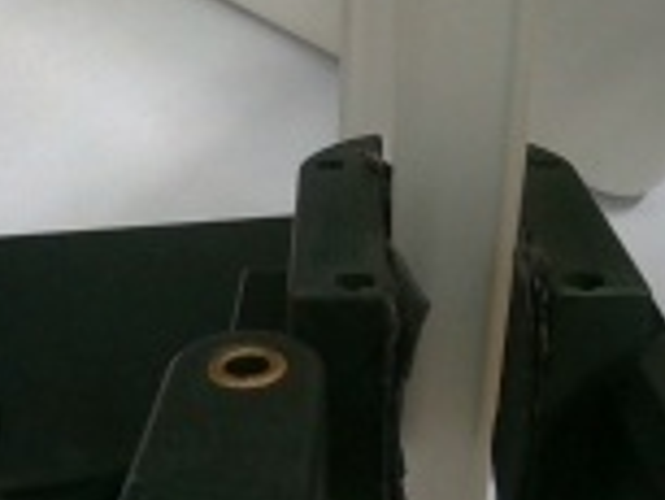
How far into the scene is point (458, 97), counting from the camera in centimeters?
7.1 centimeters
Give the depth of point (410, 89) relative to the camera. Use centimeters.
7.1 centimeters
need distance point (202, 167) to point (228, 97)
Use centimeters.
3.4 centimeters
